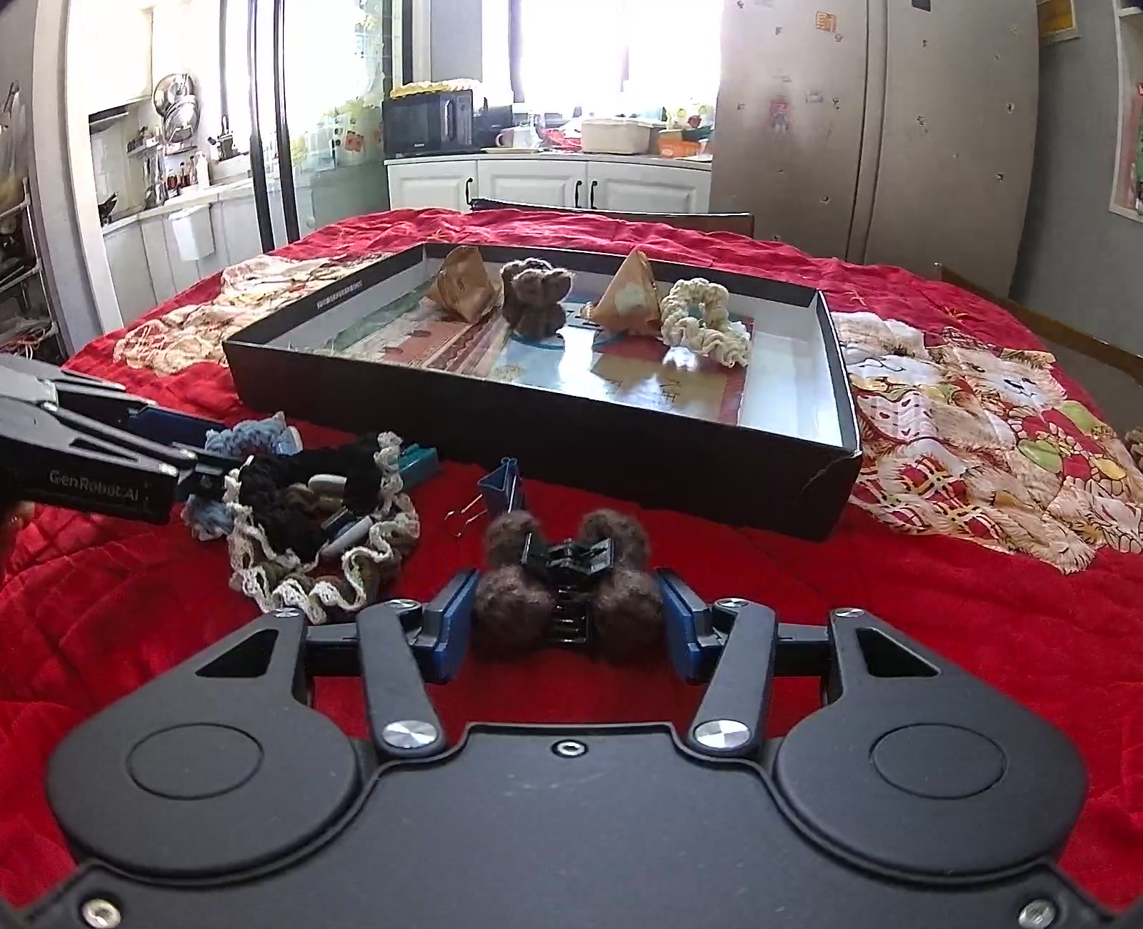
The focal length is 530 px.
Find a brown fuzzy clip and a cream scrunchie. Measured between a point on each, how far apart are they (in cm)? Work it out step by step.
Brown fuzzy clip: at (533, 285), depth: about 30.1 cm
Cream scrunchie: at (712, 336), depth: about 28.0 cm
Difference across the image: about 10.5 cm
Depth difference = 30.1 - 28.0 = 2.1 cm
Distance = sqrt(difference across the image^2 + depth difference^2) = sqrt(10.5^2 + 2.1^2) = 10.7 cm
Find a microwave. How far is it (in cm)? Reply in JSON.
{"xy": [422, 123], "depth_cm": 181.5}
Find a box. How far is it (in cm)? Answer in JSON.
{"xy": [629, 417], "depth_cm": 18.7}
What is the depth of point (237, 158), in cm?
260.1
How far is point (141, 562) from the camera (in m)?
0.165
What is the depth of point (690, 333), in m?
0.282
